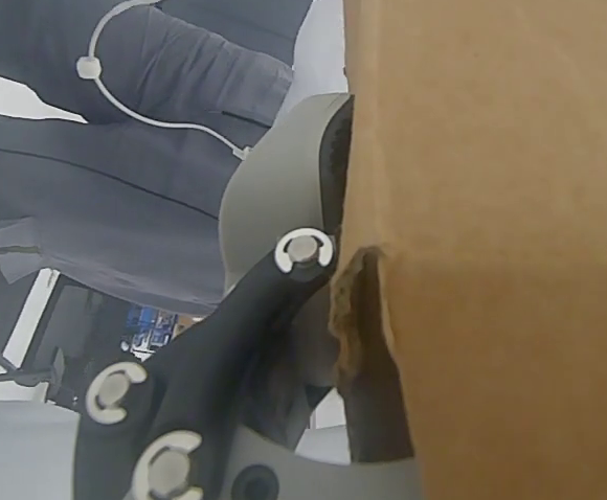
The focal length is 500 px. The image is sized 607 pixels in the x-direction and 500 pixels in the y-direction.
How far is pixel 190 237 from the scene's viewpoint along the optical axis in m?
0.729

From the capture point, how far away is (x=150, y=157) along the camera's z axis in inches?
28.67

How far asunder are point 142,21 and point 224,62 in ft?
0.449

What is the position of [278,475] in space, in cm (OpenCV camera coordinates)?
(-0.3, 2.7, 6.8)

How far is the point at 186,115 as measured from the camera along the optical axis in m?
0.787

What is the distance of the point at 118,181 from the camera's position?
0.710 metres

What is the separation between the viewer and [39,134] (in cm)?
70.9

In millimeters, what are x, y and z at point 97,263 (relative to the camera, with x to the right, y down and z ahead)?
(-286, 16, 753)

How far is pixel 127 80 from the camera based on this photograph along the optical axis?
750 millimetres

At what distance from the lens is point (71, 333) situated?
2.269m

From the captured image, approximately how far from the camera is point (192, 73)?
77.5 cm

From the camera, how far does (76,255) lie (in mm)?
750

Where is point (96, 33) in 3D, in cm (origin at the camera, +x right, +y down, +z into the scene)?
(-29.8, -30.5, 70.2)
